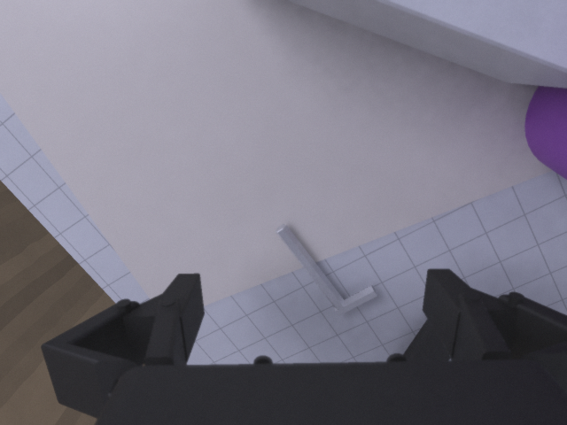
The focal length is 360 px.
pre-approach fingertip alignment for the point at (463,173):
right 0.07 m and up 0.04 m
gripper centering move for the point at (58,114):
left 0.12 m and up 0.07 m
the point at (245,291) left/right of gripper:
left
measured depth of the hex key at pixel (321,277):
0.19 m
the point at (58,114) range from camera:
0.17 m
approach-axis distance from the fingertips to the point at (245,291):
0.05 m
